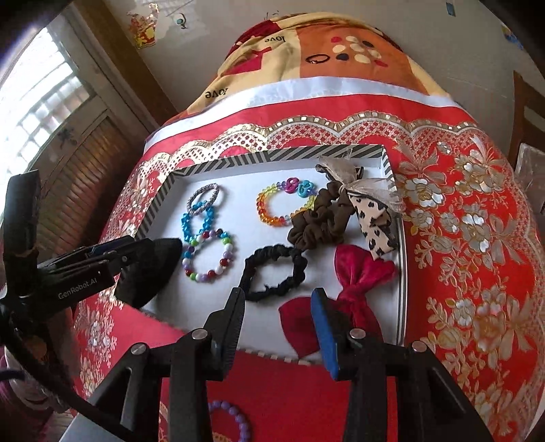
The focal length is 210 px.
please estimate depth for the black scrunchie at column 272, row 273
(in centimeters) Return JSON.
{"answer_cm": 20.7}
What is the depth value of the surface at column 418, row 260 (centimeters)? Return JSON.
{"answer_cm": 16.7}
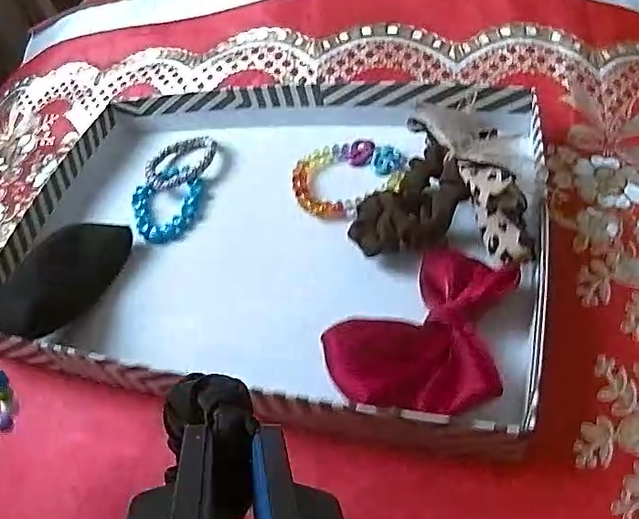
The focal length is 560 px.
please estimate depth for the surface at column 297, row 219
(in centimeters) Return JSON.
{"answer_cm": 34.7}
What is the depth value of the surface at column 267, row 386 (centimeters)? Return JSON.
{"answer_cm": 27.5}
